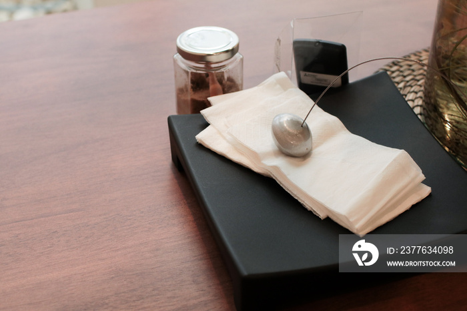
I'm curious how wide the glass jar located at (205, 67) is. Measure in centimetres.
About 6.6 cm
Looking at this picture, how long is the silver jar lid (centimetres)?
About 5.5 cm
The glass jar located at (205, 67) — depth (centimetres)?
About 66.8 cm
Along the viewing direction, how far away is the woven placemat (centimetres)?
About 73.8 cm
